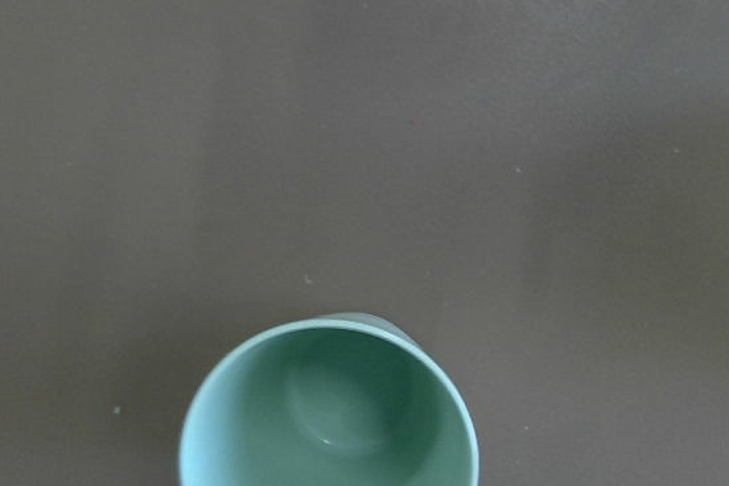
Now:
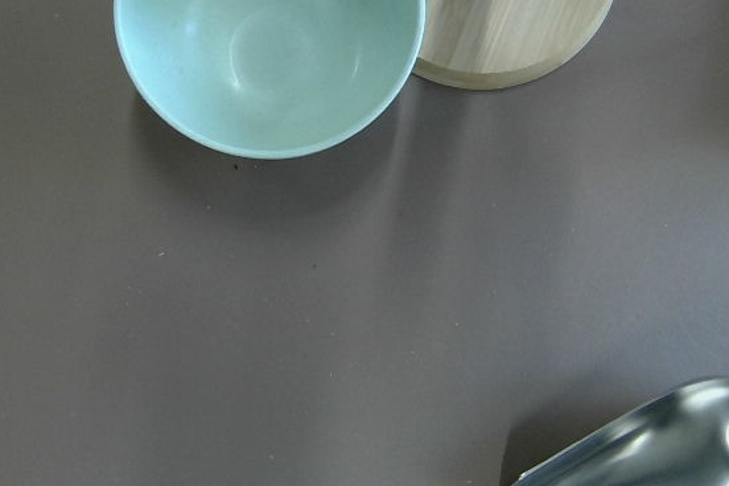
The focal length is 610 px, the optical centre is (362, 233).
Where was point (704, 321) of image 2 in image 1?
out of view
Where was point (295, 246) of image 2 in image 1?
out of view
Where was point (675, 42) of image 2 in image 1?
out of view
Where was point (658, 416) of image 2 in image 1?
out of view
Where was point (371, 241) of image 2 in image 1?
out of view
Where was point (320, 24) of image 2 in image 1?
out of view
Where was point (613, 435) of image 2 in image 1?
out of view
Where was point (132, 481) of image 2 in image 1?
out of view
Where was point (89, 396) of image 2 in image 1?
out of view
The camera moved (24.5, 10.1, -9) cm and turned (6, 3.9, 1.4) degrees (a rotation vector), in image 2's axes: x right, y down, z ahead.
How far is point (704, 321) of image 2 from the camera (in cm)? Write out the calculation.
Match in image 1: out of view, so can't triangulate
Depth by eye ≈ 31.2 cm
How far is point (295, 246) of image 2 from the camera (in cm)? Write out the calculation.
Match in image 1: out of view, so can't triangulate
Depth by eye ≈ 31.2 cm
